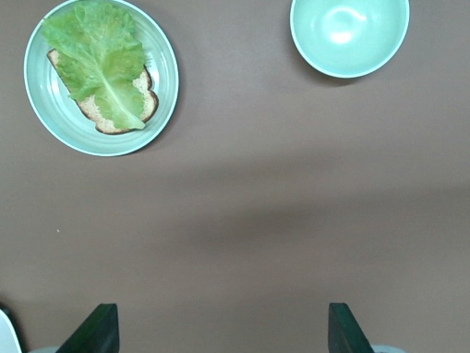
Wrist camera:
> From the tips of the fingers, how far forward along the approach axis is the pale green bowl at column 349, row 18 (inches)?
Approximately 11.9 in
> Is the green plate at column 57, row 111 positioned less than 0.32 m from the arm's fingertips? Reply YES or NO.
NO
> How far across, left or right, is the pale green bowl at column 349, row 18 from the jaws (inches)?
5.4 in to the right
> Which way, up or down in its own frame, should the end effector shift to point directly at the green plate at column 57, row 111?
Up
